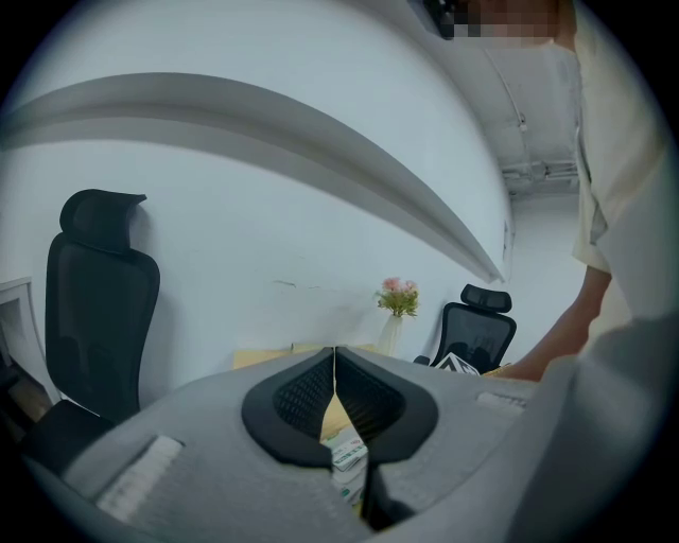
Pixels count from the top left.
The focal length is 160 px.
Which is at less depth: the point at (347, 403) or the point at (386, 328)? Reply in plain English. Going with the point at (347, 403).
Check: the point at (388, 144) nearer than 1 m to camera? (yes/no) Yes.
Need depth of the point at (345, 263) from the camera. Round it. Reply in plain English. Depth: 0.62 m.
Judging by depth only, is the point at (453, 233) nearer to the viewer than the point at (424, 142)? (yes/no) No.
